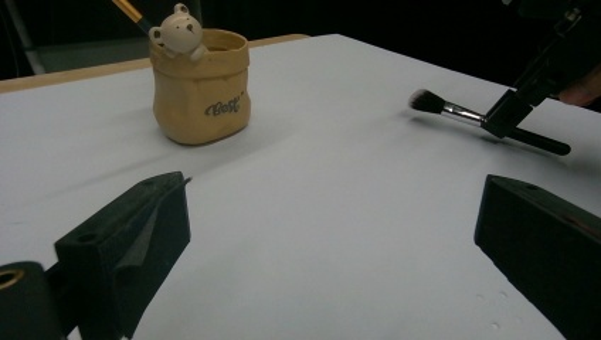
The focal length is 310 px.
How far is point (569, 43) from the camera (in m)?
0.232
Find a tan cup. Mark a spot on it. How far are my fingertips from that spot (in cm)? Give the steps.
Where the fingertips would meet: pixel (327, 187), depth ≈ 11.2 cm
Tan cup: pixel (199, 85), depth ≈ 23.2 cm
Ahead = object depth - fingertip depth = 23.2 - 11.2 = 12.0 cm
Right of the fingertips ≈ -8.7 cm
Down from the fingertips ≈ -7.1 cm
Total distance = √(ahead² + right² + down²) = √(12.0² + (-8.7)² + (-7.1)²) = 16.4 cm
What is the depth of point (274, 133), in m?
0.293
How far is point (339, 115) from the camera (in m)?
0.337
